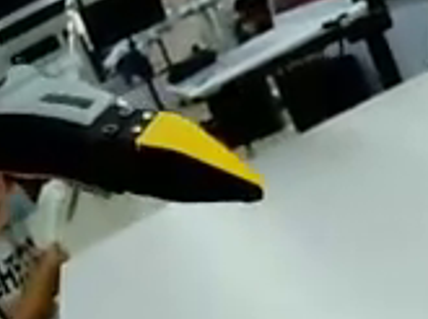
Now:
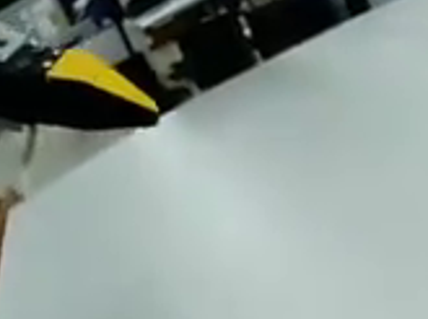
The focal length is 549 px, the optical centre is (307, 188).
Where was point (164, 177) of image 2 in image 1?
[215, 237]
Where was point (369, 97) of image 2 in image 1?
[406, 167]
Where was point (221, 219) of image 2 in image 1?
[276, 280]
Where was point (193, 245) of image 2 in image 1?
[251, 303]
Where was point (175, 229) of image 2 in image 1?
[232, 288]
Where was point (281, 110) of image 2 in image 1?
[324, 178]
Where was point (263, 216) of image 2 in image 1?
[315, 278]
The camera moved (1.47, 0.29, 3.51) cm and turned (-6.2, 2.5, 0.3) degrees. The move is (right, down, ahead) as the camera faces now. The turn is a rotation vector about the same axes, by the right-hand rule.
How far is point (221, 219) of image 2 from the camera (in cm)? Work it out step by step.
In image 1: (276, 280)
Lens distortion: small
Without the rotation = (276, 280) rotated by (6.2, -2.5, -0.3) degrees = (253, 220)
Shift in x = 253 - 221 = 32 px
Pixels from centre = 253 - 307 = -54 px
Depth = (focal length · move right - pixels from centre · move ahead) / shift = (549 · 1.47 - (-54) · 3.51) / 32 = (807.03 - (-189.54)) / 32 = 996.57 / 32 = 31.1 cm
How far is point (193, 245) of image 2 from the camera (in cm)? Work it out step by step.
In image 1: (251, 303)
Lens distortion: small
Without the rotation = (251, 303) rotated by (6.2, -2.5, -0.3) degrees = (228, 243)
Shift in x = 228 - 193 = 35 px
Pixels from centre = 228 - 307 = -79 px
Depth = (focal length · move right - pixels from centre · move ahead) / shift = (549 · 1.47 - (-79) · 3.51) / 35 = (807.03 - (-277.29)) / 35 = 1084.32 / 35 = 31.0 cm
